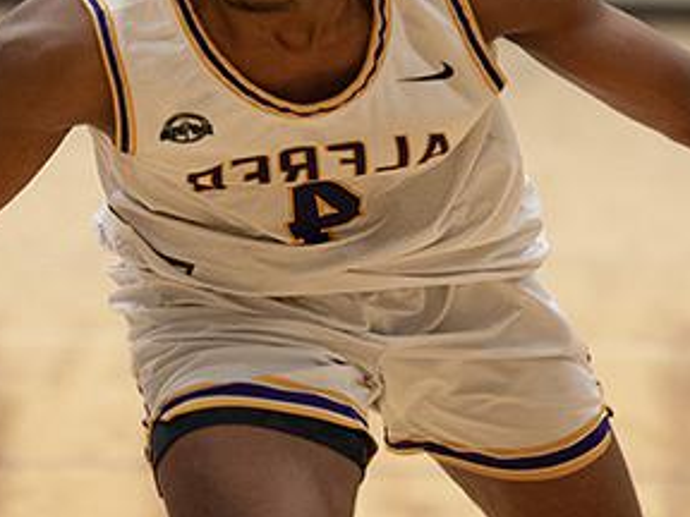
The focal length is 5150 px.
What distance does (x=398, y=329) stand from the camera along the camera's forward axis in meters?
7.56

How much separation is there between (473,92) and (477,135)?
1.06ft

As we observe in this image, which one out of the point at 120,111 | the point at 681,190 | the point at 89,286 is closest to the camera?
the point at 120,111

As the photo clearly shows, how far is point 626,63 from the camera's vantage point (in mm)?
7274

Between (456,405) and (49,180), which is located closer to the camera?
(456,405)

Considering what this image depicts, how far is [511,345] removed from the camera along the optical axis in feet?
24.9

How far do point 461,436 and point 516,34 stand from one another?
2.16ft

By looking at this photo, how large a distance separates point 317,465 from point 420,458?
5682 millimetres

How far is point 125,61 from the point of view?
697 centimetres

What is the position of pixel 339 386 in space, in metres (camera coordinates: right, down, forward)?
(-0.01, 0.18, 7.24)

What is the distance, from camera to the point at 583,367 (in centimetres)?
776

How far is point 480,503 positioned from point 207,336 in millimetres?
696

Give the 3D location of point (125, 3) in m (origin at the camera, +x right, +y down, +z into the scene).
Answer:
(-0.30, -0.35, 7.03)

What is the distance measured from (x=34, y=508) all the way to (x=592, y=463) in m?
4.08

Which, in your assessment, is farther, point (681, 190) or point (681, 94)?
point (681, 190)

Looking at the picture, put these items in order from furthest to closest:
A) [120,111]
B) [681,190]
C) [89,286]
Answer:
[681,190] → [89,286] → [120,111]

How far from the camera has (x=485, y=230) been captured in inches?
299

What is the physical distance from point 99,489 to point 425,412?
4.38m

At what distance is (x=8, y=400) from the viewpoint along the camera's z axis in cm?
1364

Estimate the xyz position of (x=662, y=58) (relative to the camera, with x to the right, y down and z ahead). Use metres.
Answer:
(0.45, -0.28, 7.32)

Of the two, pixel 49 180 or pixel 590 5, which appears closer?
pixel 590 5

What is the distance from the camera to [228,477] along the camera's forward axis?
22.4ft

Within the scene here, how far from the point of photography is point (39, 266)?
56.9 feet
